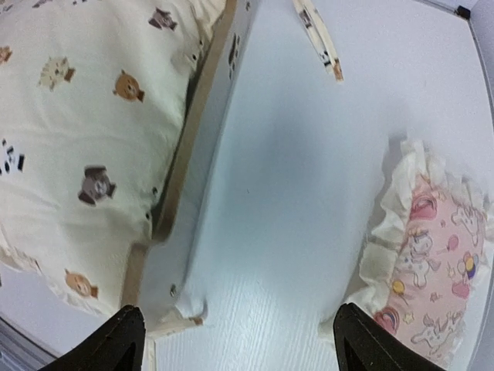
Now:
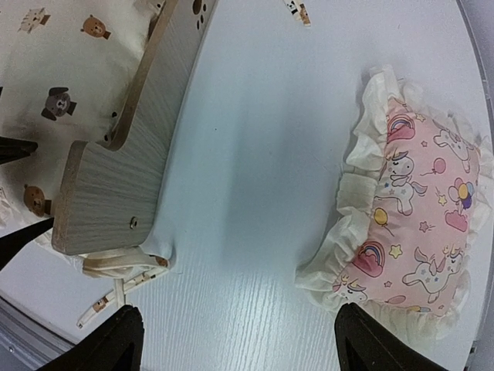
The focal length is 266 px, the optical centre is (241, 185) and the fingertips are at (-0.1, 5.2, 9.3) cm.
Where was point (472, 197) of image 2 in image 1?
[476, 267]
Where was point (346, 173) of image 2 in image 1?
[370, 243]
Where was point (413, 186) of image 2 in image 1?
[429, 263]
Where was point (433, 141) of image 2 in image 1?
[450, 219]
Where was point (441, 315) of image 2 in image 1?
[439, 360]
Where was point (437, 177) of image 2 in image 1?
[449, 253]
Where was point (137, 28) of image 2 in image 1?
[175, 88]
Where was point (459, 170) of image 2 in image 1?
[469, 244]
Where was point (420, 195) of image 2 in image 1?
[434, 270]
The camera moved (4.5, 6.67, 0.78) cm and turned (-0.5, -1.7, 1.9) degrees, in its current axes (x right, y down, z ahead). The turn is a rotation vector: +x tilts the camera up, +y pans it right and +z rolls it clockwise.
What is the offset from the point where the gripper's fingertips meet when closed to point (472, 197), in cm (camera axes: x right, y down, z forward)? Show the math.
In image 1: (476, 267)
Lens distortion: too large to triangulate
Depth by eye ≈ 18.4 cm
Right of the camera ≈ 21.6 cm
Down from the camera ≈ 1.1 cm
Offset = (right, down, depth) - fingertips = (21.6, 1.1, 18.4) - (-0.1, 5.2, 9.3) = (21.7, -4.1, 9.1) cm
Between the fingers? no
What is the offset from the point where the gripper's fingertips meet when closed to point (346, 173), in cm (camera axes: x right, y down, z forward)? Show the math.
In image 1: (370, 243)
Lens distortion: too large to triangulate
Depth by eye ≈ 24.9 cm
Right of the camera ≈ 10.3 cm
Down from the camera ≈ -1.2 cm
Offset = (right, down, depth) - fingertips = (10.3, -1.2, 24.9) - (-0.1, 5.2, 9.3) = (10.4, -6.4, 15.6) cm
Between the fingers? no
